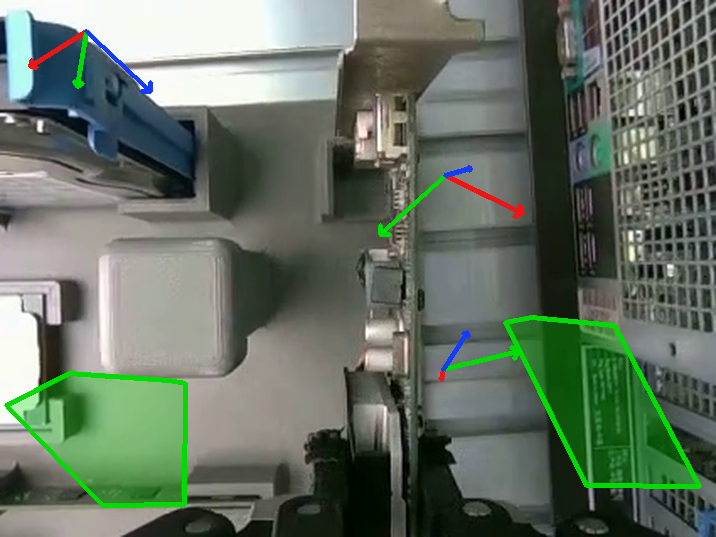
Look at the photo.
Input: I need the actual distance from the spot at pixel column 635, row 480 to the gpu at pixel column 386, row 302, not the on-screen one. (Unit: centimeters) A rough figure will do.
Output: The Euclidean distance from the spot at pixel column 635, row 480 to the gpu at pixel column 386, row 302 measures 17 centimetres.
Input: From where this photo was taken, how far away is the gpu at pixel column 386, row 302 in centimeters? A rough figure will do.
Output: The camera is separated from the gpu at pixel column 386, row 302 by 15 centimetres.
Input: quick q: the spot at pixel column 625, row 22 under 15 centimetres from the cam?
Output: No.
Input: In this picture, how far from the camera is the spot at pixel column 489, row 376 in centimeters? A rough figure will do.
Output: As far as I can tell, the spot at pixel column 489, row 376 is 28 centimetres from the camera.
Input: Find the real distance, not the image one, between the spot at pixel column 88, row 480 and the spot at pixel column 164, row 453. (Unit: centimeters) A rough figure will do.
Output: The 3D distance between the spot at pixel column 88, row 480 and the spot at pixel column 164, row 453 comes to 3 centimetres.
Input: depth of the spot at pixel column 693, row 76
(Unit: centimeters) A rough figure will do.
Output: From the viewpoint of this photo, the spot at pixel column 693, row 76 is 17 centimetres away.
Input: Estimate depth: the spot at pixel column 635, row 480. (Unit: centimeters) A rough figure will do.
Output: The z-distance from the camera to the spot at pixel column 635, row 480 is 27 centimetres.
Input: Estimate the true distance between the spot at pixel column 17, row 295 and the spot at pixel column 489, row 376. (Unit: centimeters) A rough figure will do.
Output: The real-world distance between the spot at pixel column 17, row 295 and the spot at pixel column 489, row 376 is approximately 20 centimetres.
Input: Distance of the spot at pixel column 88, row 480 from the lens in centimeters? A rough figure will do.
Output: The camera sees the spot at pixel column 88, row 480 at a depth of 27 centimetres.
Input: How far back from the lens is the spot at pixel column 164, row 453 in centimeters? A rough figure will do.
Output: The distance between the camera and the spot at pixel column 164, row 453 comes out to 27 centimetres.
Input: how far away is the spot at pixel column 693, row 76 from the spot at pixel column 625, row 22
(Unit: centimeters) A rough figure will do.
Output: The distance from the spot at pixel column 625, row 22 to the spot at pixel column 693, row 76 is 5 centimetres.
